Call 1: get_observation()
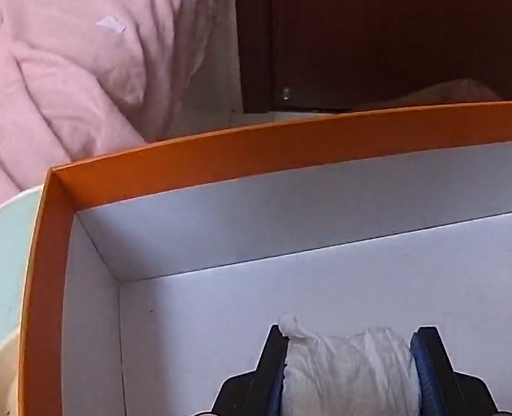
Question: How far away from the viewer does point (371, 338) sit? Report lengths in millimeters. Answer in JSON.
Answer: {"answer_mm": 96}

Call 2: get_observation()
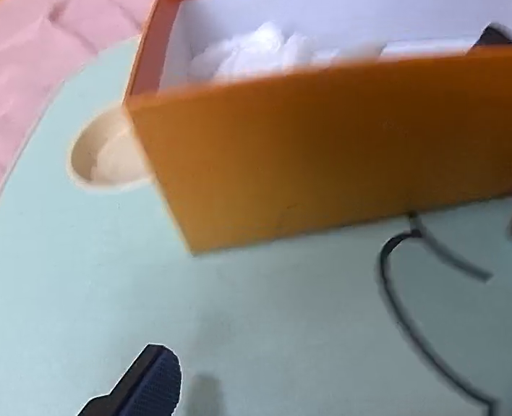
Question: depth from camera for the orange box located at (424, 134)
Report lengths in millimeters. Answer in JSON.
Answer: {"answer_mm": 127}

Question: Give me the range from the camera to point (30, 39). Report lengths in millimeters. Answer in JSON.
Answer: {"answer_mm": 448}

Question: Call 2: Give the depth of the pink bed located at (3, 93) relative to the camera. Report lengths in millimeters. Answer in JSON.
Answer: {"answer_mm": 392}

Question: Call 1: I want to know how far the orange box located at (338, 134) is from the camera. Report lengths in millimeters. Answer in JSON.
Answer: {"answer_mm": 136}

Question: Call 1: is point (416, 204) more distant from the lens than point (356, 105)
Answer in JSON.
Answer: {"answer": false}

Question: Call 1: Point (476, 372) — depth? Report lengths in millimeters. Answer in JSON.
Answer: {"answer_mm": 140}

